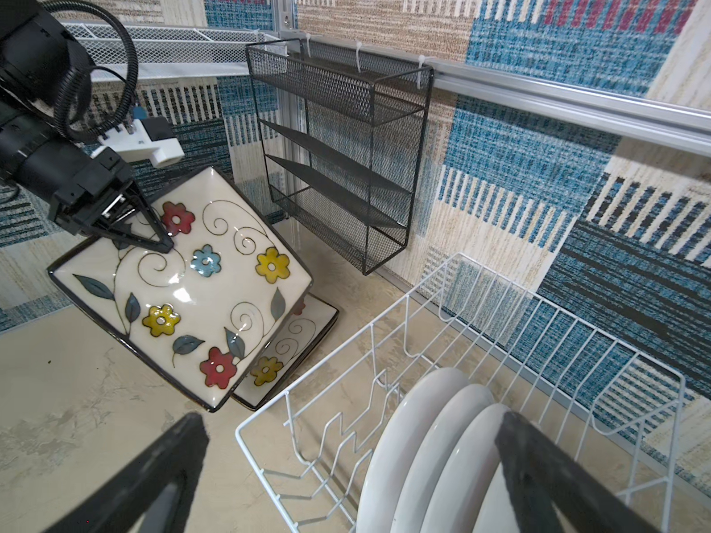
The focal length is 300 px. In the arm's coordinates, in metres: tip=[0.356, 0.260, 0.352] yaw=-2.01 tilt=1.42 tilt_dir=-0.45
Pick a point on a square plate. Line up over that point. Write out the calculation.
Square plate: at (206, 294)
Spot straight below the gripper: below the image
Offset right in the image ≈ -0.171 m
Offset up in the image ≈ 0.231 m
Image right, in the arm's axes = (cos(yaw), sin(yaw)) = (cos(-2.01), sin(-2.01)) = (-0.425, -0.905)
Image up, in the arm's axes = (-sin(yaw), cos(yaw)) = (0.905, -0.425)
Move = offset right * image right + offset up * image up = -0.171 * (-0.425, -0.905) + 0.231 * (0.905, -0.425) = (0.282, 0.057) m
Target = tip + move = (0.356, 0.260) + (0.282, 0.057) = (0.638, 0.317) m
Length of the move = sqrt(0.282^2 + 0.057^2) = 0.288 m
Lined up to begin with (within 0.02 m)? 0.288 >= 0.02, so no
